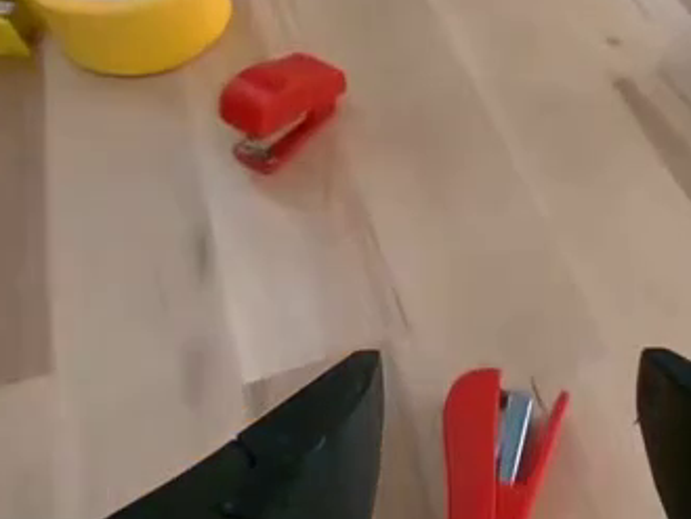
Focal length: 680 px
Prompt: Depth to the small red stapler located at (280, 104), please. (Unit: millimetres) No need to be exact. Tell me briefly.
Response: 198 mm from the camera.

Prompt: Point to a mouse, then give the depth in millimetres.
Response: The camera can't see the mouse from here.

